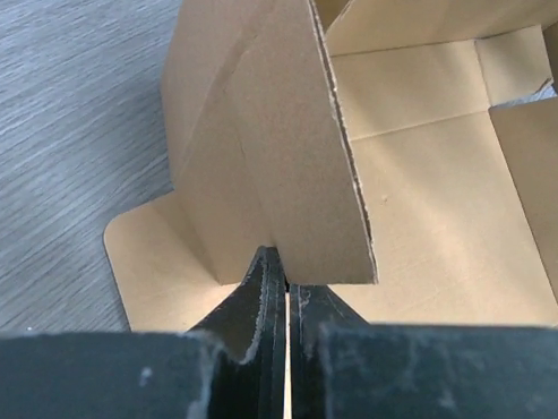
Checking: how far is the spot at pixel x=176, y=146 from my camera right now? Answer in centimetres. Just the number. Answer: 22
Estimate the distance from the camera to the spot at pixel x=434, y=122. Answer in centimetres. Just the number. Answer: 31
At what distance from the camera does the spot at pixel x=206, y=97 appear? Answer in centimetres. Just the number. Answer: 15
Which one is more in the foreground, the spot at pixel x=67, y=161 or the spot at pixel x=235, y=54? Answer: spot at pixel x=235, y=54
Distance between the spot at pixel x=259, y=16 and the spot at pixel x=260, y=256 please
Answer in centimetres. Just the number. Answer: 7
